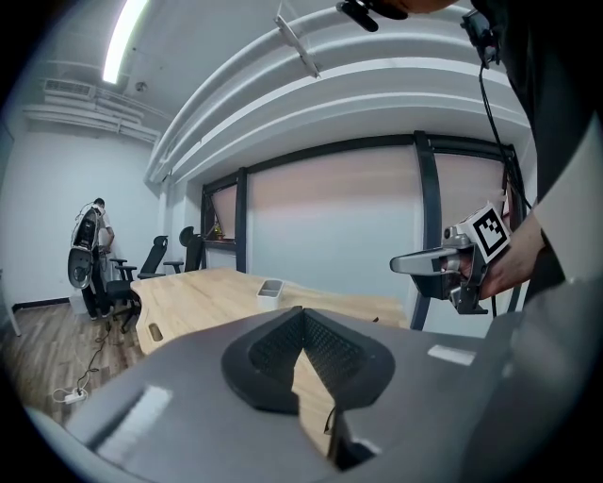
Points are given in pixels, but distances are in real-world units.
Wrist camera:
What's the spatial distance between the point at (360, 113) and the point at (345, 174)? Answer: 0.466 meters
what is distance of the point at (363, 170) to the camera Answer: 1.000 meters
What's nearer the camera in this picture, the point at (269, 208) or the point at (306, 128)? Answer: The point at (306, 128)
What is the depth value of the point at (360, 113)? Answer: 0.691 meters
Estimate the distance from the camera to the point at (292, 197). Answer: 1.305 meters
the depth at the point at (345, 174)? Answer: 1.068 meters
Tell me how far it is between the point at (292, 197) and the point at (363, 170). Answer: 0.662 meters
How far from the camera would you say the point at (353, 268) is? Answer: 1.060 meters
